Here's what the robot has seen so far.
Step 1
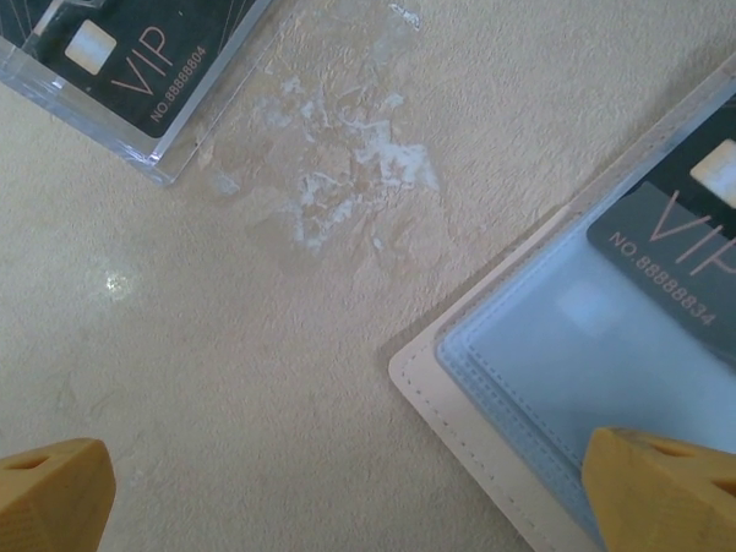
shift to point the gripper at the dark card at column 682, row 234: Right by 6.9 cm, up by 3.8 cm.
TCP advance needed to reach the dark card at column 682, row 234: 2.2 cm.
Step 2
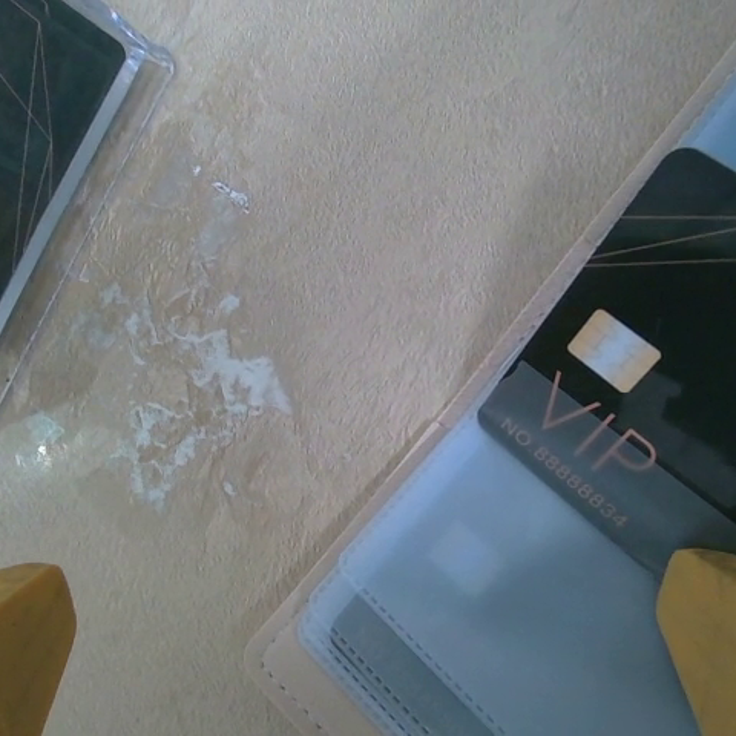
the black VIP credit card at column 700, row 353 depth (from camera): 9.7 cm.
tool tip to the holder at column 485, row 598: 2.5 cm.
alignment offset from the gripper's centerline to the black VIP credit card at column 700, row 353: Right by 5.5 cm, up by 3.1 cm.
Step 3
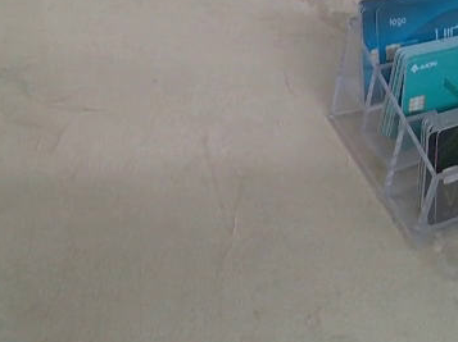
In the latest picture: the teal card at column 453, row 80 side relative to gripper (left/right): Right.
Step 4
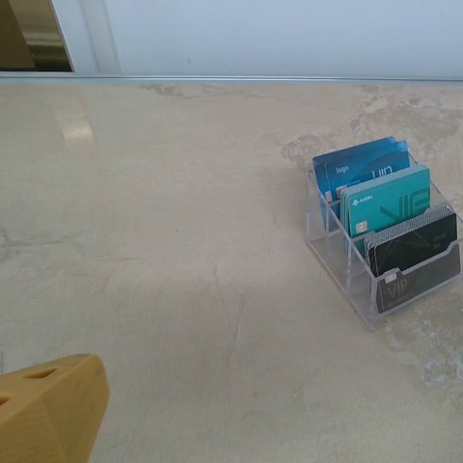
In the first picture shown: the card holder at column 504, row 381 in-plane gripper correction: Right by 3.6 cm, up by 0.5 cm.
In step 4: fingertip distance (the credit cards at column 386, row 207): 22.8 cm.
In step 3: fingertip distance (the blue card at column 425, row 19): 24.9 cm.
